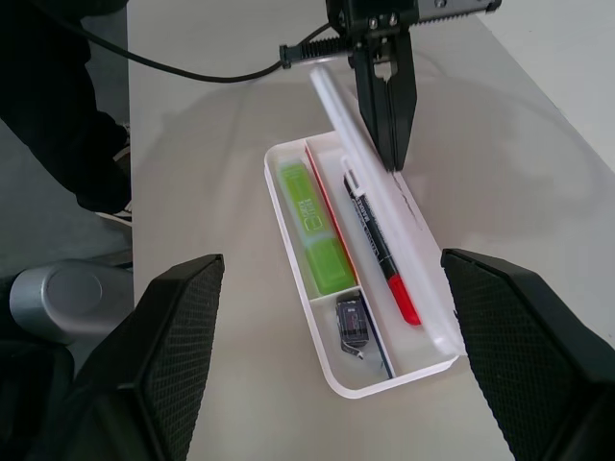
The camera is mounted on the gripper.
Where along the depth axis is the light green marker at x=312, y=226, counting from the camera?
274 millimetres
Does the camera see pixel x=548, y=111 from a shorter distance than pixel x=285, y=251?
no
How far away from the viewer does pixel x=219, y=133 sit?
347 millimetres
Which is the closer of the two, pixel x=490, y=231 or pixel x=547, y=414?
pixel x=547, y=414
Tell me the distance between the camera and pixel x=195, y=341.
78 millimetres
depth of pixel x=540, y=415
63 millimetres
